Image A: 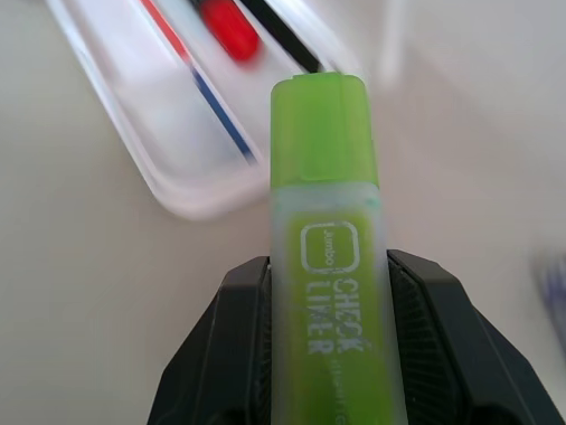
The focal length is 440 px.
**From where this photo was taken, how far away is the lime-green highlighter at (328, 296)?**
The camera is 8.0 cm from the lime-green highlighter at (328, 296).

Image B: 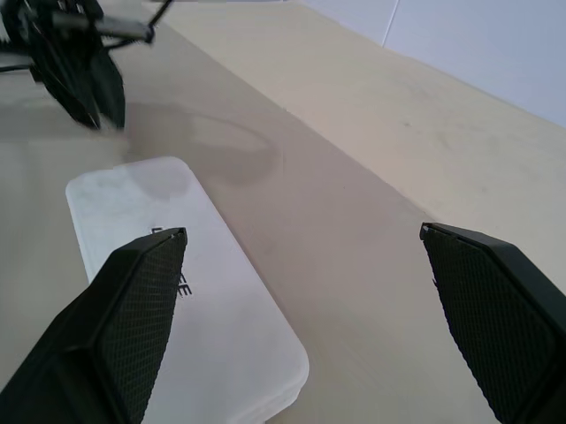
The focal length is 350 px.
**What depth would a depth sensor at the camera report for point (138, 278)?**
I'd say 7.0 cm.

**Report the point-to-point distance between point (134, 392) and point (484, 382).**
Roughly 7.1 cm.

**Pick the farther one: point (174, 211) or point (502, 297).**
Looks like point (174, 211).

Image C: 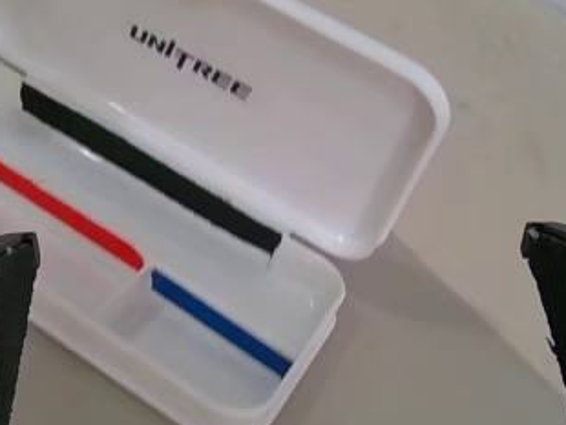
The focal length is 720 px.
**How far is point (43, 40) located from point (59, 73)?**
They're about 1.4 cm apart.

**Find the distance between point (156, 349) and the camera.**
24.4 cm.

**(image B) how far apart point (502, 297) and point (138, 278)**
It's about 7.2 cm.

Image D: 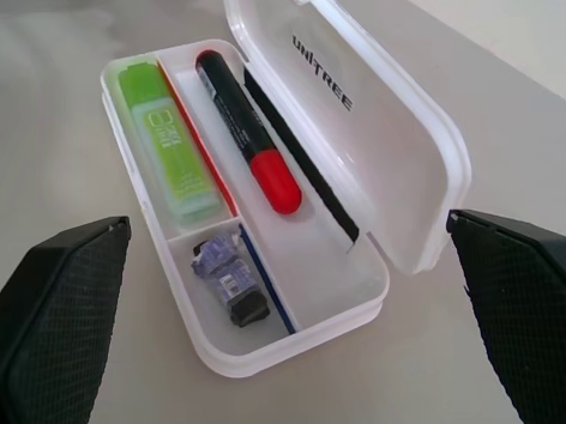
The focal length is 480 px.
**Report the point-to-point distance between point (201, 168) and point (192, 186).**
About 1.2 cm, straight-line.

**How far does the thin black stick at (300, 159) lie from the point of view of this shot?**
23.6 cm or so.

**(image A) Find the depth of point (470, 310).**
6.8 cm or so.

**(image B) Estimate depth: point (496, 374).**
It's roughly 6.8 cm from the lens.

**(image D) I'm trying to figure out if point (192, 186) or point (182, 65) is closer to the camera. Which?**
Point (192, 186) is nearer the lens.

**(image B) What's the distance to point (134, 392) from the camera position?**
6.7 cm.

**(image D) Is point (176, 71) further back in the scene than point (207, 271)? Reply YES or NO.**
YES.

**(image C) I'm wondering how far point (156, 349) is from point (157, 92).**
9.6 cm or so.

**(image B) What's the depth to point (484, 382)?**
Roughly 7.2 cm from the viewpoint.

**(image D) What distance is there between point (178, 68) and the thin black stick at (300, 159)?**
Looks like 10.7 cm.

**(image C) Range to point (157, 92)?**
26.9 cm or so.

